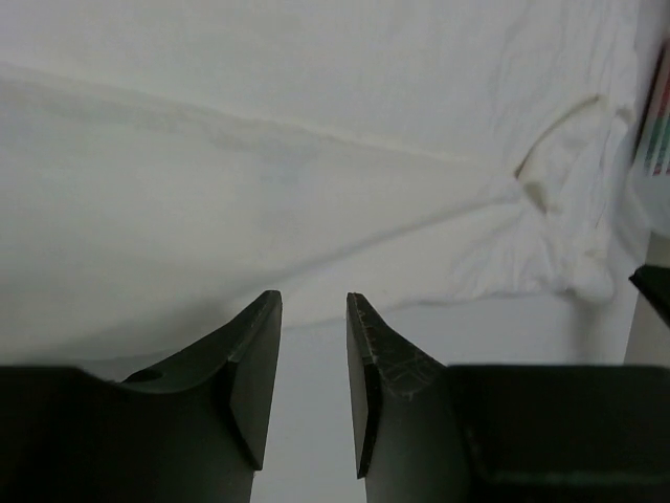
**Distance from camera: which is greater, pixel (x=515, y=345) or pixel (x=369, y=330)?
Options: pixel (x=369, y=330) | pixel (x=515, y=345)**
pixel (x=515, y=345)

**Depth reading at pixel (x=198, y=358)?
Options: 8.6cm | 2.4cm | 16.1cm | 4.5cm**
8.6cm

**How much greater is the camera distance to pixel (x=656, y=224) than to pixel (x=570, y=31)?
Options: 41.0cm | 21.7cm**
21.7cm

